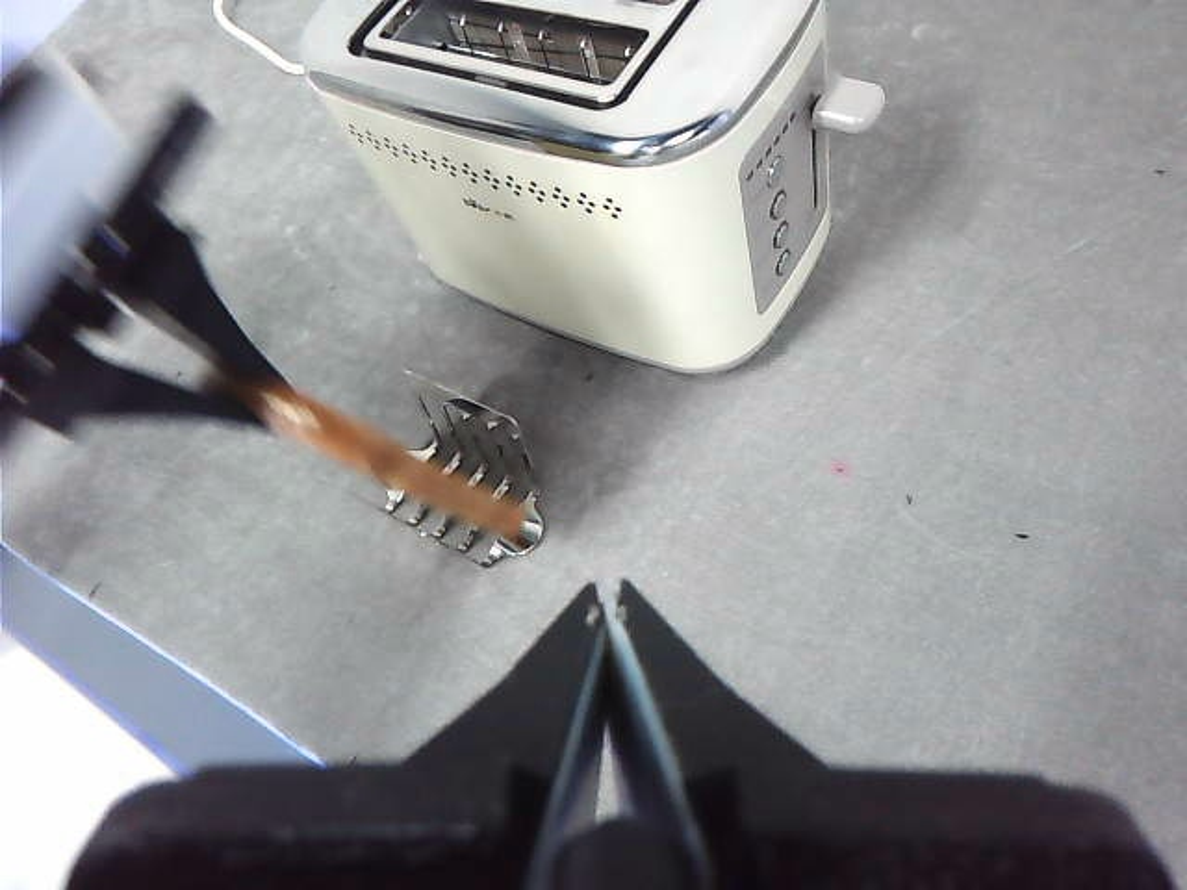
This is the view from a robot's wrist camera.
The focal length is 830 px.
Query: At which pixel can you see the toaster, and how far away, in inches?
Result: <594, 167>, 14 in
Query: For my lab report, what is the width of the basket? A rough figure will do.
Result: No basket in this image
